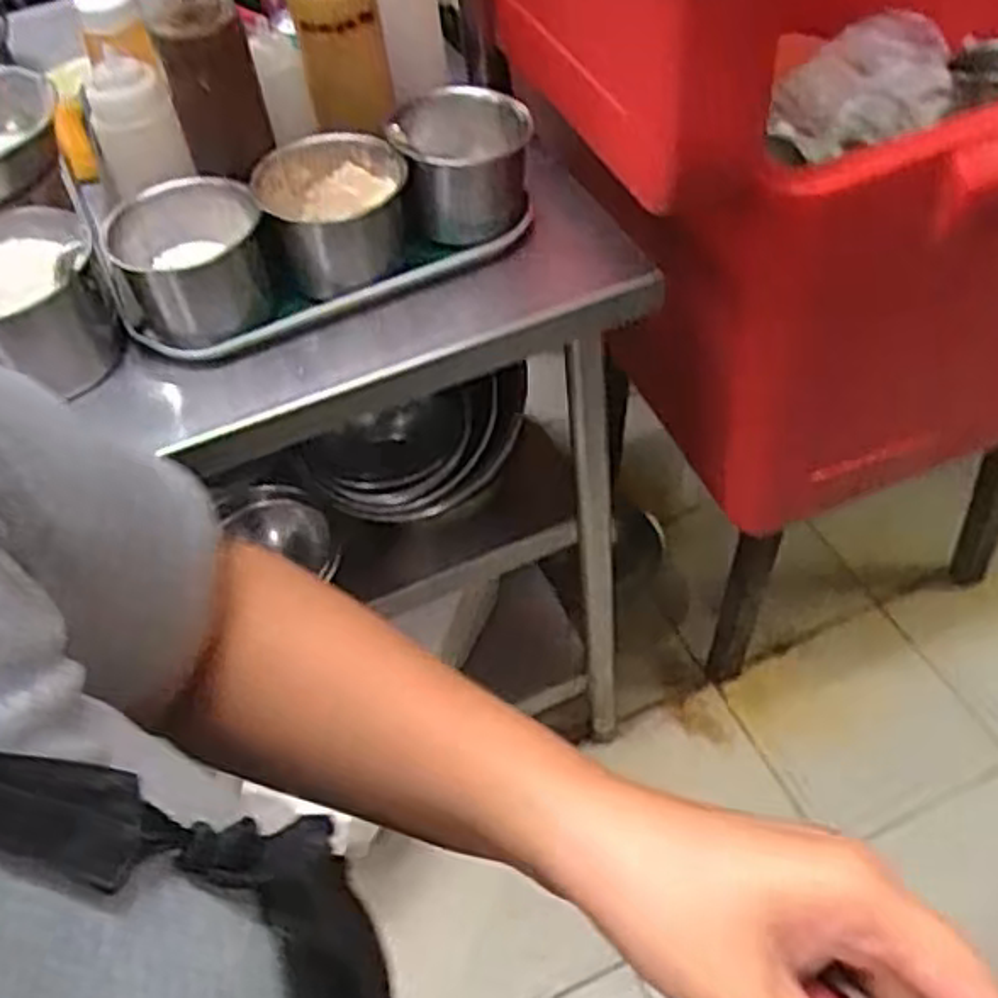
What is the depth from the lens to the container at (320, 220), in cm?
82.7
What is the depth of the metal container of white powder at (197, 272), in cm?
80.3
